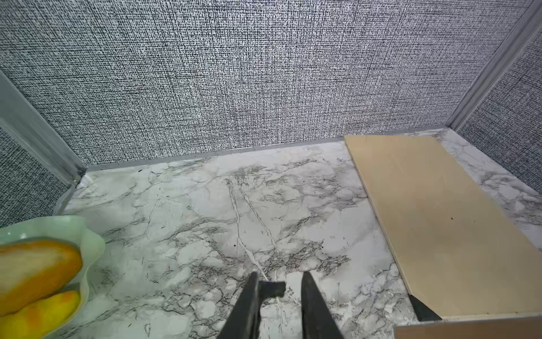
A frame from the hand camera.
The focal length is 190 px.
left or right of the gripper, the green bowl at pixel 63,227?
left
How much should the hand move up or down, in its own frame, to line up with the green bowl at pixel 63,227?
down 12.3 centimetres
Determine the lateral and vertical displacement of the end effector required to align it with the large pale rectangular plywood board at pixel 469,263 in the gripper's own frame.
right 35.4 centimetres, down 20.7 centimetres
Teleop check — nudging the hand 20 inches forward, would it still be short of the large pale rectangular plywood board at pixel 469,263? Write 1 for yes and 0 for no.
0
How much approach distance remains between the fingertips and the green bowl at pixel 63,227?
17.3 centimetres
